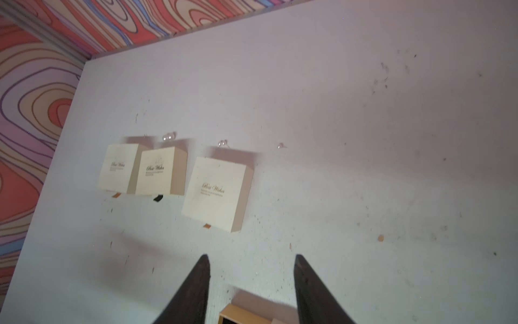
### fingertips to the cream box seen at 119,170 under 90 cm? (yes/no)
yes

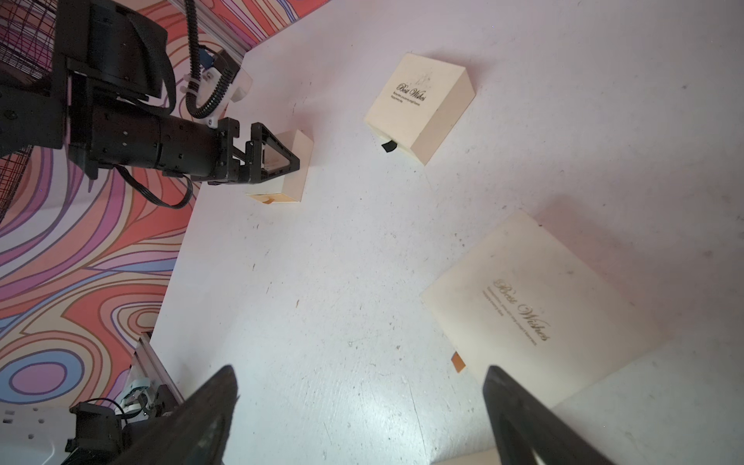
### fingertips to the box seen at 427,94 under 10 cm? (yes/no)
no

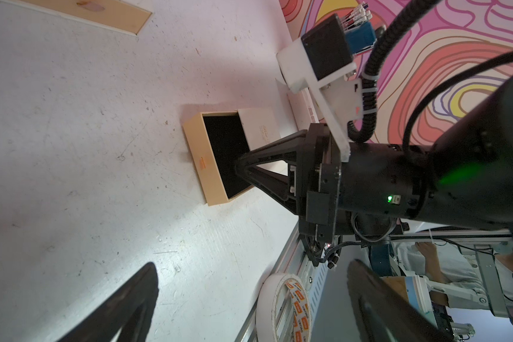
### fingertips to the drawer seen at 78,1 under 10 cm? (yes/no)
no

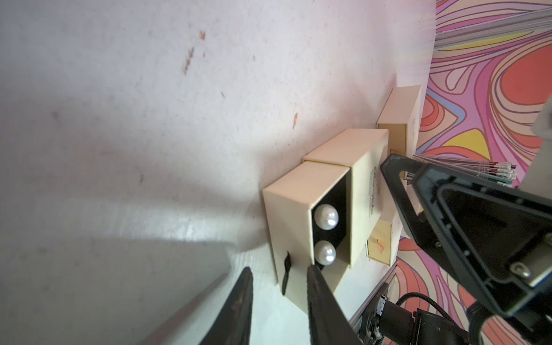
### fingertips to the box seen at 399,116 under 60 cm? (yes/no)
yes

